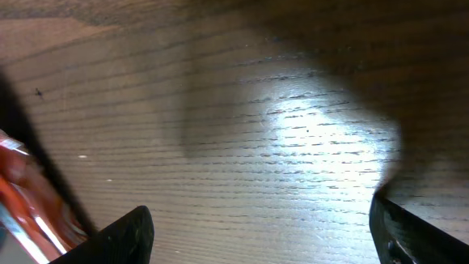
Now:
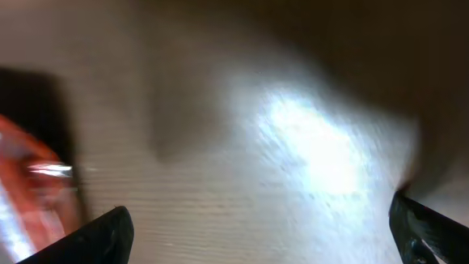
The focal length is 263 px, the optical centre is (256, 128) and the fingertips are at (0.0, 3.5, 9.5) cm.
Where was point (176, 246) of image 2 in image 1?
[183, 253]
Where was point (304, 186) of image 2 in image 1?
[300, 190]
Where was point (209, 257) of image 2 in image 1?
[213, 263]
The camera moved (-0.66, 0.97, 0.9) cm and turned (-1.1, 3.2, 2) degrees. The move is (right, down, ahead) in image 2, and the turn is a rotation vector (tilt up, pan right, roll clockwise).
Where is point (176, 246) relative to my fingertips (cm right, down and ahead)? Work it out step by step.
Same point in image 1: (183, 253)
Lens distortion: small
Without the rotation = (183, 253) rotated by (1.1, -3.2, -2) degrees = (172, 252)
Shift in y = 252 − 246 = 6 px, too small to triangulate
Depth by eye ≈ 14.8 cm
Right of the camera = (x − centre x) × depth / focal length = (176 − 256) × 14.8 / 263 = -4.5 cm
Down from the camera = (y − centre y) × depth / focal length = (246 − 128) × 14.8 / 263 = 6.6 cm
From the fingertips = (right, down, depth) − fingertips = (-4.5, 6.6, 14.8) − (0.0, 3.5, 9.5) = (-4.5, 3.1, 5.3) cm
Between the fingers? no
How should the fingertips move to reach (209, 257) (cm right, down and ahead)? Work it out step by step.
Same point in image 1: (213, 263)
Lens distortion: small
Without the rotation = (213, 263) rotated by (1.1, -3.2, -2) degrees = (203, 260)
Shift in x = 203 − 209 = -6 px, too small to triangulate
Depth by eye ≈ 14.5 cm
Right of the camera = (x − centre x) × depth / focal length = (209 − 256) × 14.5 / 263 = -2.6 cm
Down from the camera = (y − centre y) × depth / focal length = (257 − 128) × 14.5 / 263 = 7.1 cm
From the fingertips = (right, down, depth) − fingertips = (-2.6, 7.1, 14.5) − (0.0, 3.5, 9.5) = (-2.6, 3.6, 5.0) cm
Between the fingers? no
